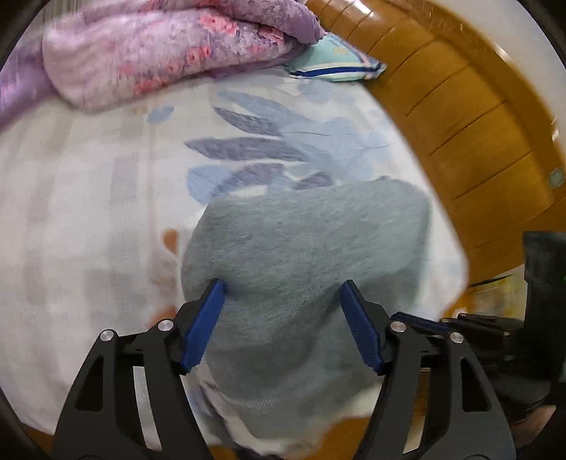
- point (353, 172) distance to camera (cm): 49.6
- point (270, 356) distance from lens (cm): 12.4
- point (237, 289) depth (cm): 12.0
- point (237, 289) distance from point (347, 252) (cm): 7.0
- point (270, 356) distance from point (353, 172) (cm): 46.7
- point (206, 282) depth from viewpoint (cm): 12.1
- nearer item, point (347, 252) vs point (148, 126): point (347, 252)
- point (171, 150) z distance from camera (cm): 36.1
